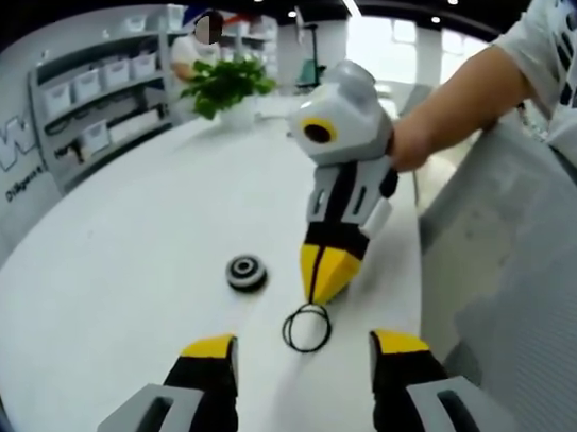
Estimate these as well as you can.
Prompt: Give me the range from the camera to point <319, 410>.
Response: 123 millimeters.

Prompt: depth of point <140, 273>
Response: 252 millimeters.

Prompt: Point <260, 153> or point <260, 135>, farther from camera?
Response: Point <260, 135>.

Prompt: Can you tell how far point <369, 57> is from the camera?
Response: 3847 millimeters.

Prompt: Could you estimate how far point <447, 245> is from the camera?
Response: 242 millimeters.

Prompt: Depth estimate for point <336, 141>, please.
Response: 172 millimeters.

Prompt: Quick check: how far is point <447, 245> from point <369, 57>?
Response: 5267 millimeters.

